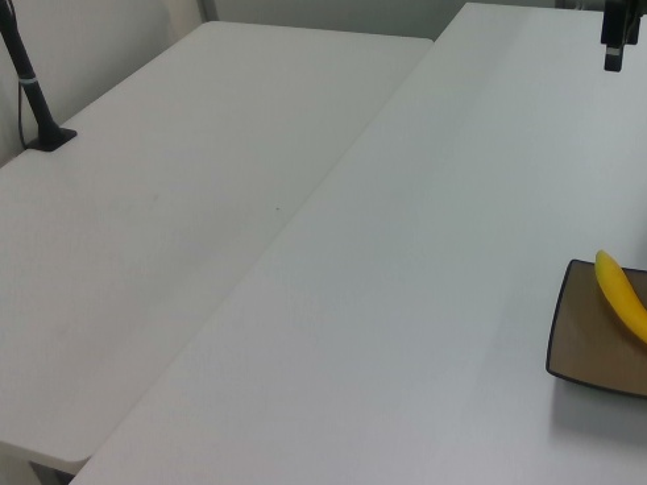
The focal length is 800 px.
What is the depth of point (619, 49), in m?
1.040
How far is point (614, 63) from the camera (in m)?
1.047
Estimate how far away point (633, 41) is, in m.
1.124
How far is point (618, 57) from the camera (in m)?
1.046
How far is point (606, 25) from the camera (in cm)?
100.6
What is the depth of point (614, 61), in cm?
104.5
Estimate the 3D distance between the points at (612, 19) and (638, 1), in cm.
5.3
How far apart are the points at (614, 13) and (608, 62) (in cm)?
7.3
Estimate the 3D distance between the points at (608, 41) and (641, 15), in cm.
11.8
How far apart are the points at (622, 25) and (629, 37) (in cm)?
13.2
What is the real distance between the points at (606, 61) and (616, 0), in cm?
8.7
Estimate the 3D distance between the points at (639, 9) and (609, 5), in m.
0.111
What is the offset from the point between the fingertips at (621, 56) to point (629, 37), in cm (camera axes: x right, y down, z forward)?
1.8, -3.1, 2.7
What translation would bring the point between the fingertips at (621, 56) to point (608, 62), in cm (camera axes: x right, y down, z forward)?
-2.9, 1.8, -4.7
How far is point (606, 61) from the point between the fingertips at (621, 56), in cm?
5.8
